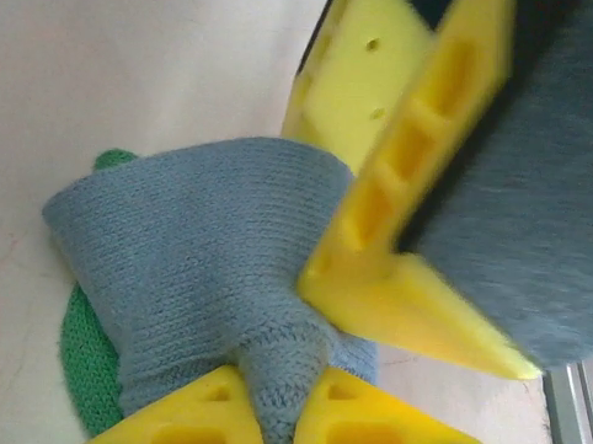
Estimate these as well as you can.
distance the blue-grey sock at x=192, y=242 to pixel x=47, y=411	48 mm
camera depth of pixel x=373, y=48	120 mm
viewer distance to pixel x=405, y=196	66 mm
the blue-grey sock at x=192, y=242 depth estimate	95 mm
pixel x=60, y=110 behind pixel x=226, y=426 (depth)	57 mm
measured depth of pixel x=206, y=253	94 mm
